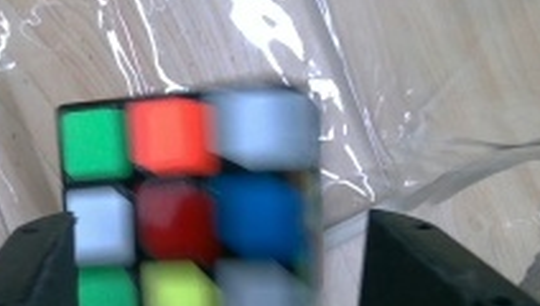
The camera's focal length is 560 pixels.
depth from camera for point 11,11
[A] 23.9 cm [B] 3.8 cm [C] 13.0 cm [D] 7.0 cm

A

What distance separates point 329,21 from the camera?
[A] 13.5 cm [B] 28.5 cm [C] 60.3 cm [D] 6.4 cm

B

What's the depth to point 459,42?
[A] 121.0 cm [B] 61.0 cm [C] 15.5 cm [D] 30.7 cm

D

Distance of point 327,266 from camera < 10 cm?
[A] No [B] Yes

A

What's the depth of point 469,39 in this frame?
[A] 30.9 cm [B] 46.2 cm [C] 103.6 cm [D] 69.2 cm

A

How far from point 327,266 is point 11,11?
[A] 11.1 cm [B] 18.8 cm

B

